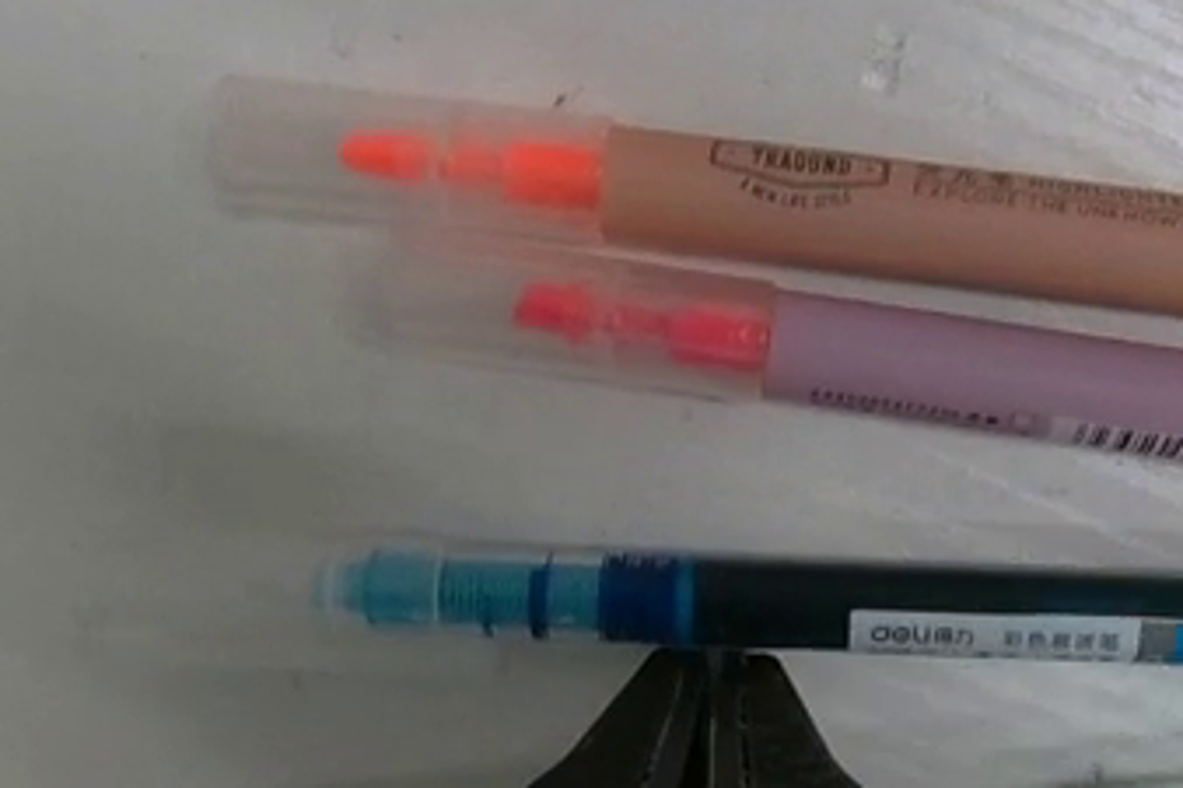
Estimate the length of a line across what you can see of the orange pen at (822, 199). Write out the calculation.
Real span ~ 1.1 cm
Edge pixels: (814, 268), (828, 150)
Span in pixels = sqrt((828 - 814)**2 + (268 - 150)**2) = 119 px
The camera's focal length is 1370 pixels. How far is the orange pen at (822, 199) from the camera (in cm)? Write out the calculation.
Depth = focal length * real span / span in pixels = 1370 * 1.1 / 119 = 12.7 cm
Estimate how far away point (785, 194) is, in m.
0.131
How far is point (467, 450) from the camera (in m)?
0.146
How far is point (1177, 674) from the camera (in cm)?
14.8
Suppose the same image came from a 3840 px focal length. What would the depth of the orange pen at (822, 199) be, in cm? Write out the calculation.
Depth = focal length * real span / span in pixels = 3840 * 1.1 / 119 = 35.5 cm
